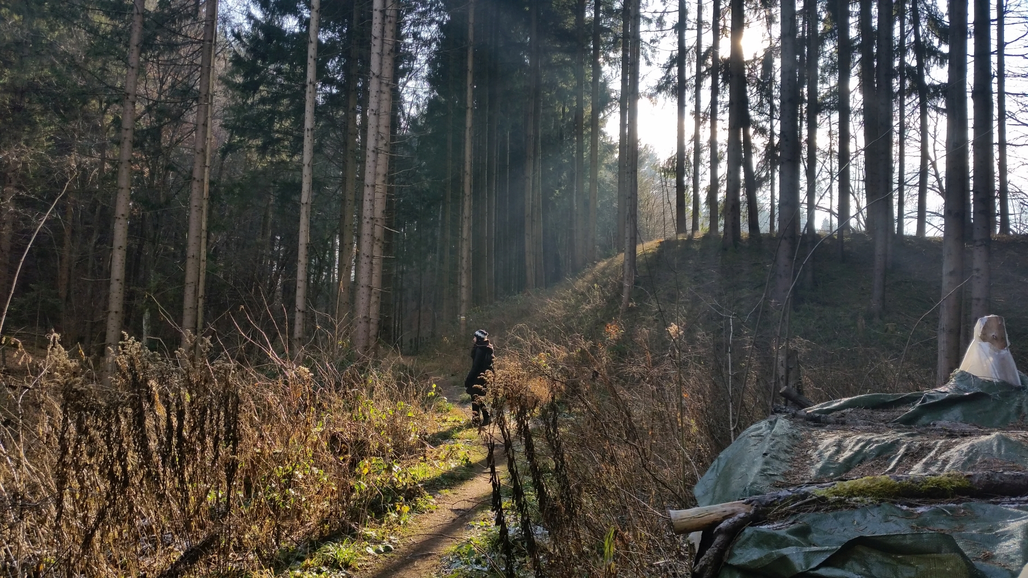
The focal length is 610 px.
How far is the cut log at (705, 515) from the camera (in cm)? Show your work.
Endpoints: (671, 520), (752, 509)
True span ≈ 37.8 cm
Span in pixels = √((752 − 671)² + (520 − 509)²) = 82 px
Depth = focal length × true span ÷ span in pixels = 610 × 37.8 ÷ 82 = 281.2 cm
